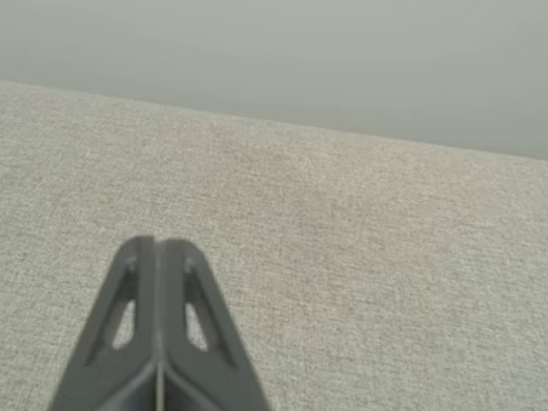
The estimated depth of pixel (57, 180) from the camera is 32.8cm.
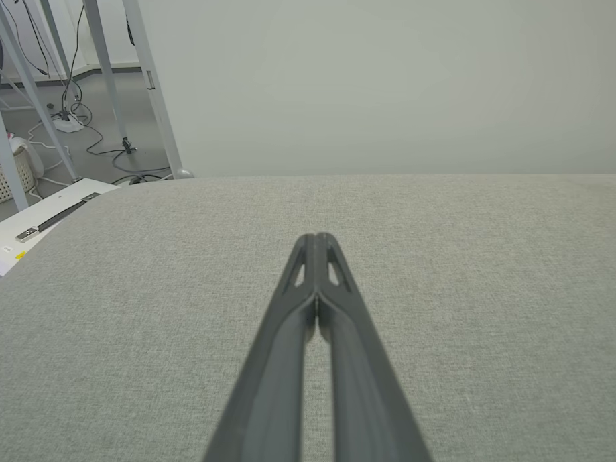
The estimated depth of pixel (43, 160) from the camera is 122.7cm.
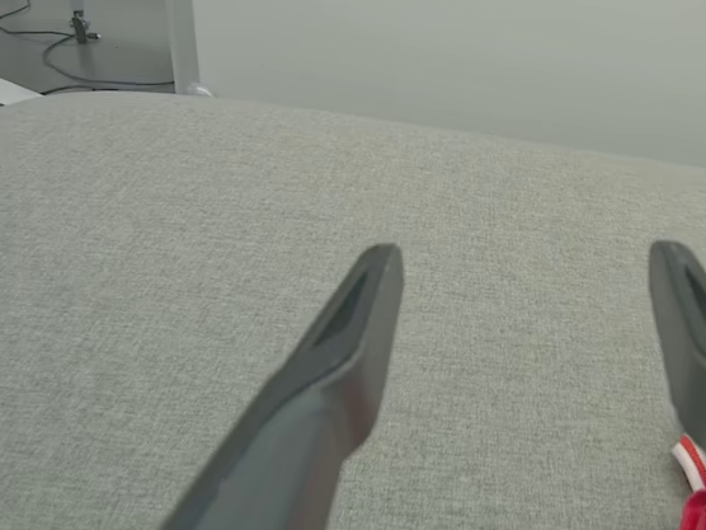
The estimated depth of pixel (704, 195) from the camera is 35.8cm.
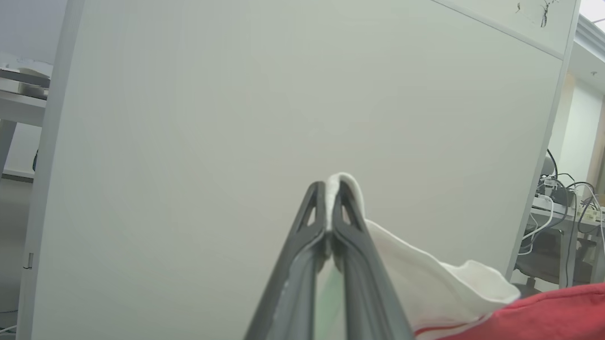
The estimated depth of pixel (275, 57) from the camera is 56.0cm.
